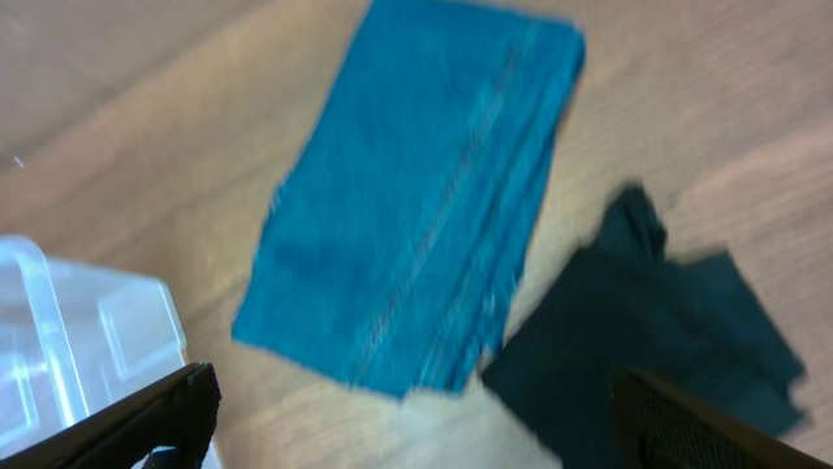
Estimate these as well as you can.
Is the black garment @ (655,314) to the left of the parallel jaws?

No.

Given the black garment @ (655,314), is the jeans @ (388,267) left or right of it in the image?

Left.

would the gripper's fingertips end up short of the jeans @ (388,267) after going 10 in forward?

No.

